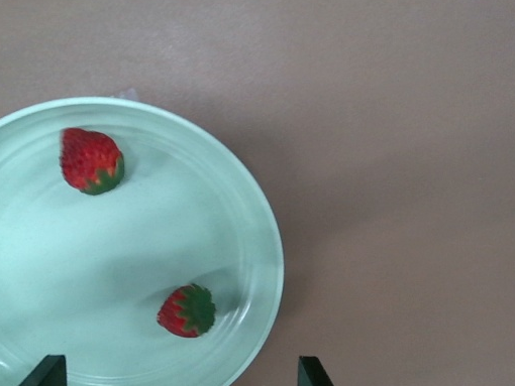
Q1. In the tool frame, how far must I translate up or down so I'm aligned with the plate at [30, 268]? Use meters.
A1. 0.026 meters up.

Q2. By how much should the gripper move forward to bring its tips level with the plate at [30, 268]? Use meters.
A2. About 0.066 meters.

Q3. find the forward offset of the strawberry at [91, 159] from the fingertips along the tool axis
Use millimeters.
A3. About 40 millimeters.

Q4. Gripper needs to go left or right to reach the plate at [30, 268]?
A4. Left.

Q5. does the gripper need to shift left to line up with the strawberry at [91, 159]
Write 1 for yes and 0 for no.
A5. 1

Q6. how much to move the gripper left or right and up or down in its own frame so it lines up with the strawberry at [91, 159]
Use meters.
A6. 0.048 meters left; 0.088 meters up.

